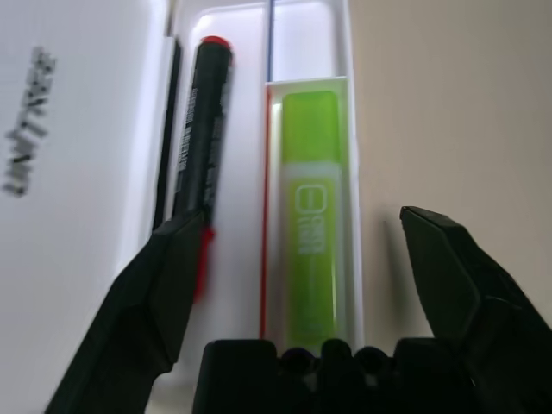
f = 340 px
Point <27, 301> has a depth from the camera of 10.6 centimeters.
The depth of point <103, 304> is 7.5 centimeters.
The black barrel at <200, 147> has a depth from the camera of 14.3 centimeters.
